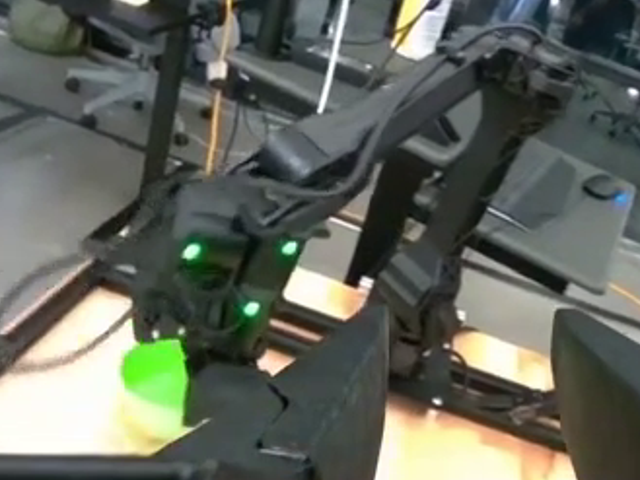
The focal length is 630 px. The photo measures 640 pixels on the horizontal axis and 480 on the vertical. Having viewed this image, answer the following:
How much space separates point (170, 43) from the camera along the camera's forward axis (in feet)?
7.107

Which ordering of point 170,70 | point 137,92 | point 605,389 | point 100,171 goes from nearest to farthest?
1. point 605,389
2. point 170,70
3. point 100,171
4. point 137,92

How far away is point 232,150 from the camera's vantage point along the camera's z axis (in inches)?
121.52

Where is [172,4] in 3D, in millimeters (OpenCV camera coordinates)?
(-463, -752, 2068)

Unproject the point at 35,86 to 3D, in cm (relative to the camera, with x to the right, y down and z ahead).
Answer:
(-131.4, -72.4, 313.6)

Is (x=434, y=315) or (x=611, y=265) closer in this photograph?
(x=434, y=315)

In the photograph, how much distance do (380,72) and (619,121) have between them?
264.9cm

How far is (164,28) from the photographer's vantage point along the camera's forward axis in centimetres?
190.7

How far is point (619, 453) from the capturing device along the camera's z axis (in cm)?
7.4

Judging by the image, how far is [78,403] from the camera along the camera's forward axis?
2.083 feet

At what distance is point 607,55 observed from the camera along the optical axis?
324.8 cm

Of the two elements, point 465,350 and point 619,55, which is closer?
point 465,350

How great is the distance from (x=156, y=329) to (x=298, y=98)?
0.693 metres

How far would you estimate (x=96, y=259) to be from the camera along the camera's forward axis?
79.1cm

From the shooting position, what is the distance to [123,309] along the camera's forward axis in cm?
75.3

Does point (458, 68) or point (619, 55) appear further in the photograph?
point (619, 55)

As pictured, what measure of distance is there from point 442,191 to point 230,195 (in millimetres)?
274

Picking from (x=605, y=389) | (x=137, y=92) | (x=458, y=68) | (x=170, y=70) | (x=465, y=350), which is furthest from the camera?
(x=137, y=92)

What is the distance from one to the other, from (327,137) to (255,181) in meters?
0.070

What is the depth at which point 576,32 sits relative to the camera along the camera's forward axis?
3245mm

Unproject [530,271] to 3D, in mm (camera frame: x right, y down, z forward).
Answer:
(351, 52, 1015)

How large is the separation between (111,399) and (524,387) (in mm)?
474

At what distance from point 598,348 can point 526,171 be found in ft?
4.238
